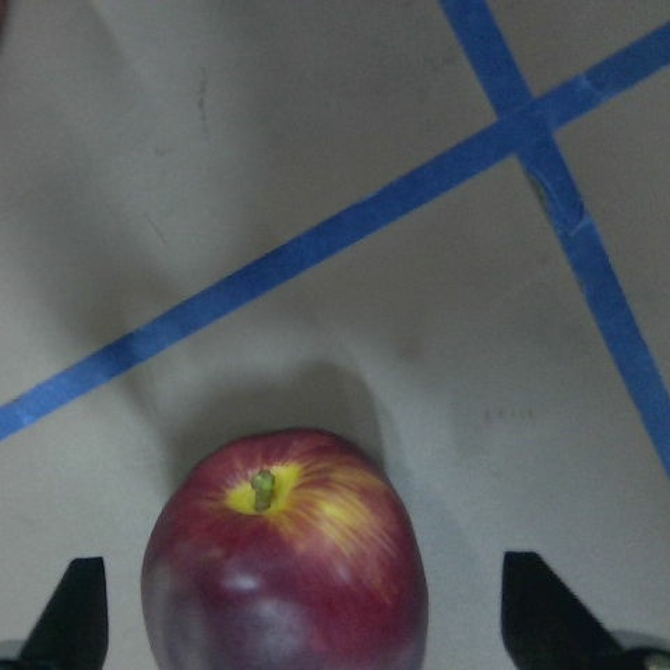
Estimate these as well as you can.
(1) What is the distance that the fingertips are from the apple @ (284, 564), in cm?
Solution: About 1.7 cm from the apple @ (284, 564).
